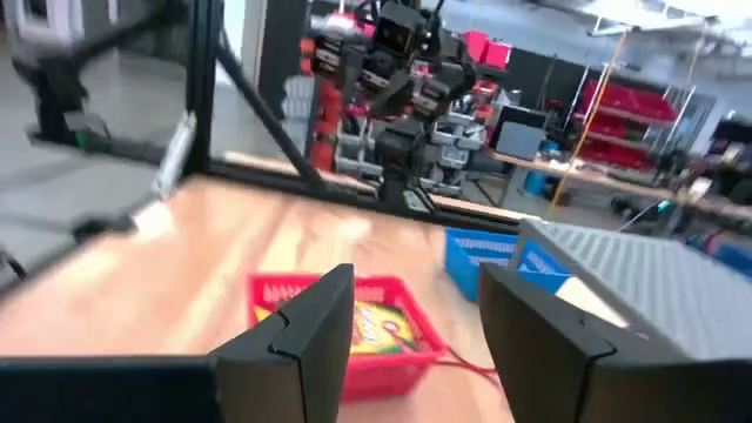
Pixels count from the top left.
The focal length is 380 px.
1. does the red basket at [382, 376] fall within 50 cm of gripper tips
yep
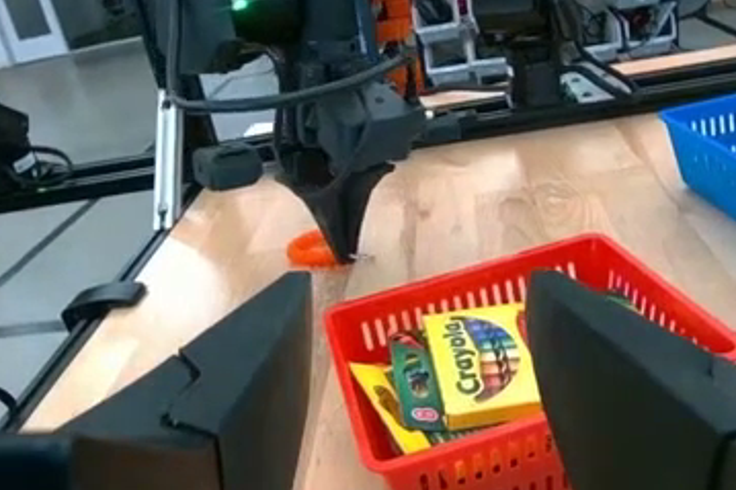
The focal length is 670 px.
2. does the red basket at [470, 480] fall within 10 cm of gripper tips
nope
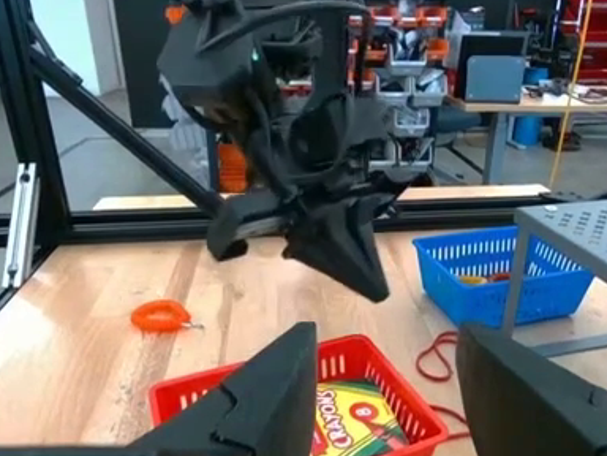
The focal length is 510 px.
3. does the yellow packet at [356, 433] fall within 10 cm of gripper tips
nope
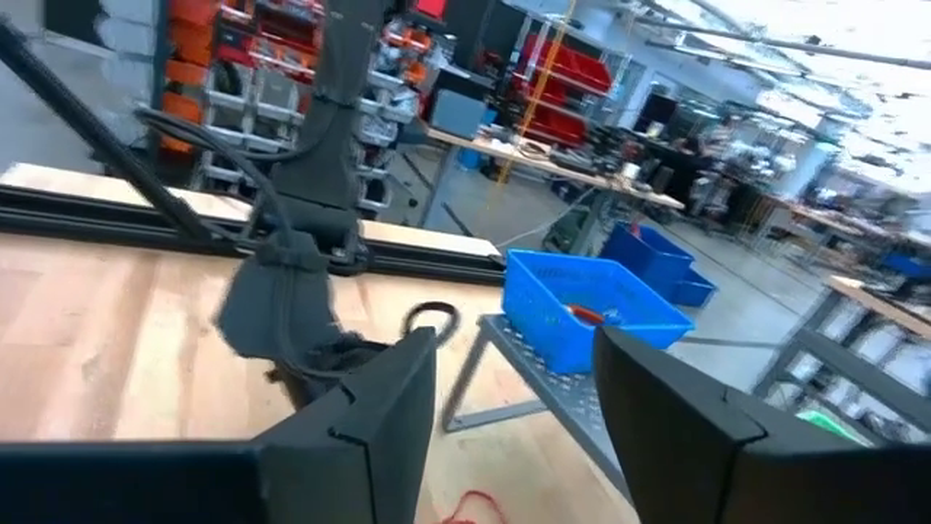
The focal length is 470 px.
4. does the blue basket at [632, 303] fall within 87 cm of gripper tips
yep
